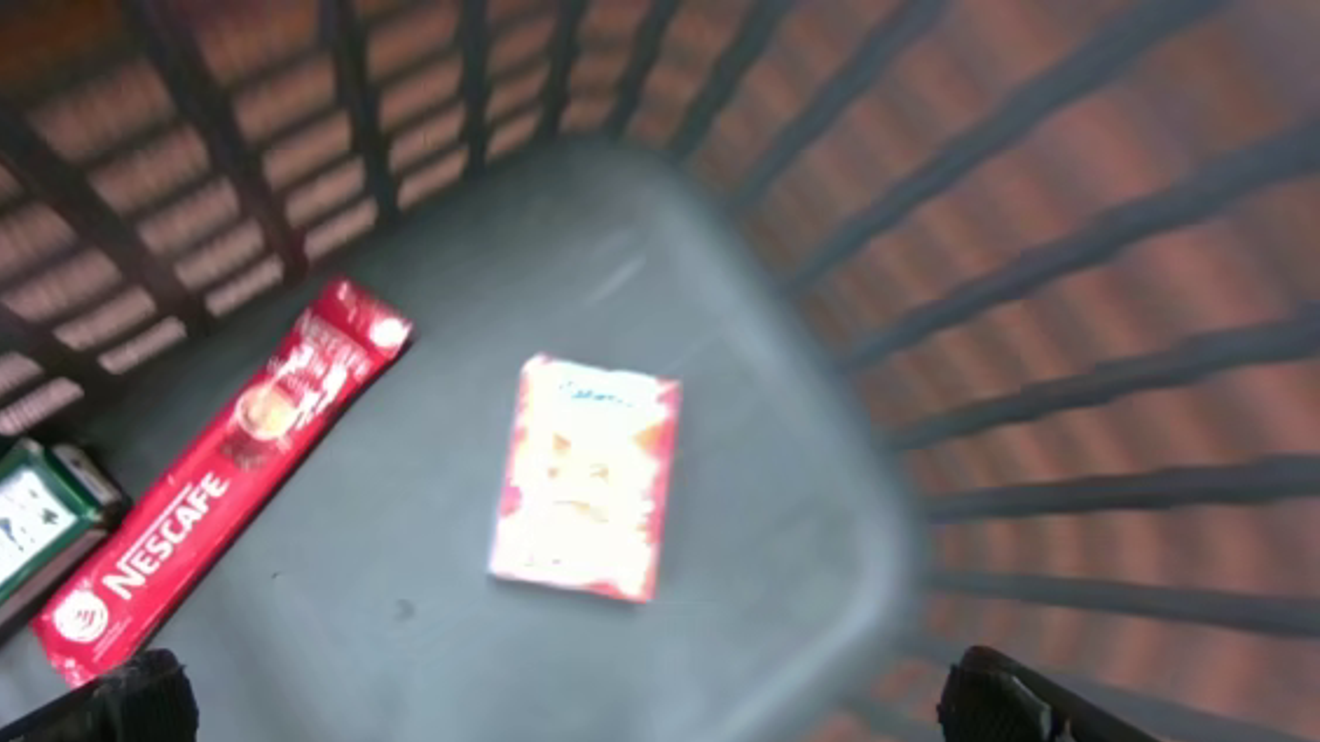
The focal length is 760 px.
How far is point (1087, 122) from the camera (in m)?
0.151
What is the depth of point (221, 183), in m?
0.187
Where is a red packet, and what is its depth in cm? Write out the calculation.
Location: (115, 600)
Edges: (56, 668), (378, 302)
Size in pixels = √((378 − 56)² + (668 − 302)²) = 487 px
True size ≈ 14.9 cm
Depth = focal length × true size ÷ size in pixels = 760 × 14.9 ÷ 487 = 23.3 cm
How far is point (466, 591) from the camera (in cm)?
25.8
